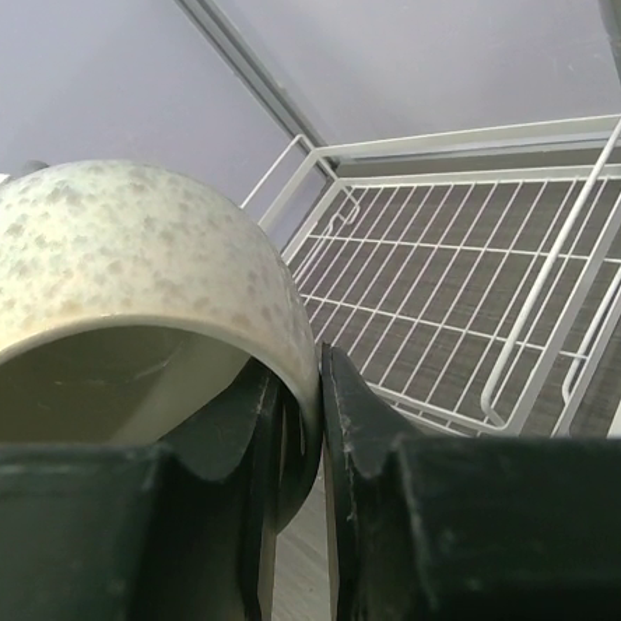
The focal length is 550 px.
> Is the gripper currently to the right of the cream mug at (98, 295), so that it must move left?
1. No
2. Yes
2. Yes
